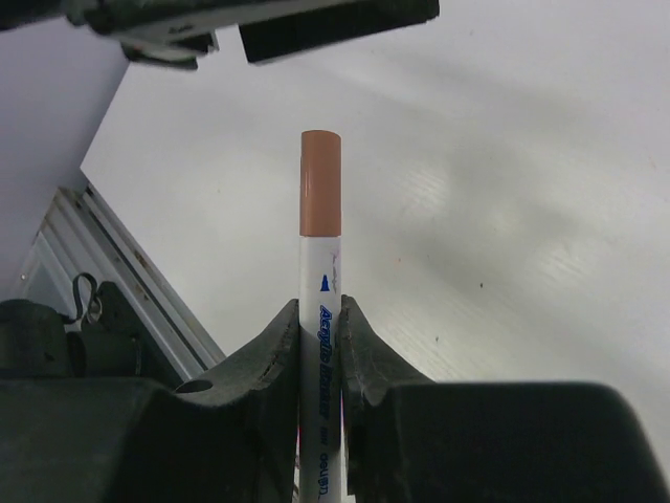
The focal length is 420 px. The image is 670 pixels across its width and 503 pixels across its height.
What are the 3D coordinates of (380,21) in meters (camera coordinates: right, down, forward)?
(0.017, -0.090, 0.159)

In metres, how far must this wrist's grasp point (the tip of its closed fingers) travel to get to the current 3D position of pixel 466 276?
0.143

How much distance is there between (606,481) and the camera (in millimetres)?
29

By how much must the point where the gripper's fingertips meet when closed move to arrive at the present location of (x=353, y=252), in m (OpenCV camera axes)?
(0.017, -0.021, 0.159)

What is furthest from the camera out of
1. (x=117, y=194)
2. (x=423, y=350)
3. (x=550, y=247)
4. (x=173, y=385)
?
(x=117, y=194)

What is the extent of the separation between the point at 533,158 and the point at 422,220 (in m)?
0.078

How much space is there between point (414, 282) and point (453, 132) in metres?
0.105

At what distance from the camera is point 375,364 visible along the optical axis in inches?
3.41

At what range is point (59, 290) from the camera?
1.717ft

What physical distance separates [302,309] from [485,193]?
0.187 metres

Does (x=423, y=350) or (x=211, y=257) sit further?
(x=211, y=257)

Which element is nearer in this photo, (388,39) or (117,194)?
(388,39)

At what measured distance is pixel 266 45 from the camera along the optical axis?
16.5cm

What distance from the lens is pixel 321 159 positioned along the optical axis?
0.395 ft

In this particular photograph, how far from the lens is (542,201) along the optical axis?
245 millimetres

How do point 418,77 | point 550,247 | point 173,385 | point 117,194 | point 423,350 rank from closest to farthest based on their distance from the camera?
point 550,247 < point 423,350 < point 418,77 < point 173,385 < point 117,194

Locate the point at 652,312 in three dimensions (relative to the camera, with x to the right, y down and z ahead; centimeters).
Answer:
(16.2, 3.0, 21.0)

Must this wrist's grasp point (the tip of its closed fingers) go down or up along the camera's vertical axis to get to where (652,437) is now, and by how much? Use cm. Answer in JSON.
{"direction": "down", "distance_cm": 7.2}

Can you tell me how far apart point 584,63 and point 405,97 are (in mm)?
114

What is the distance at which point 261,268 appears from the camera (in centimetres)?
35.3

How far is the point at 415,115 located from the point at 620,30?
12.7cm

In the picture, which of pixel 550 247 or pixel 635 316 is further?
pixel 550 247

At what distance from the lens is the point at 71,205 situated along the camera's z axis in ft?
1.785

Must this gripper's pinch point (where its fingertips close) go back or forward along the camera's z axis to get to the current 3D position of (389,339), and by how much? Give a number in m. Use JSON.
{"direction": "forward", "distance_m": 0.134}

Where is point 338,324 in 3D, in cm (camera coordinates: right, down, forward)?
(0.0, 2.0, 11.9)

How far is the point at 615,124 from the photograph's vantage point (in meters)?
0.231

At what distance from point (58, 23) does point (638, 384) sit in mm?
621
